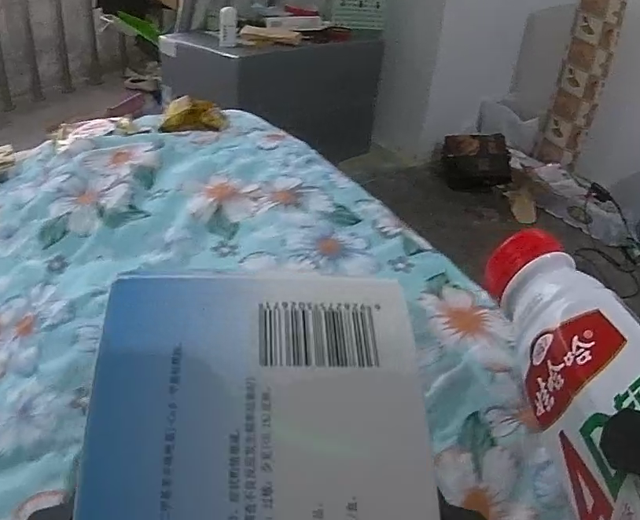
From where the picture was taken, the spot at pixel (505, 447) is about 0.7 feet away.
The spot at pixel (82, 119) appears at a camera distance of 5.5 feet.
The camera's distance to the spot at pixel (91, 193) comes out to 1.1 feet.
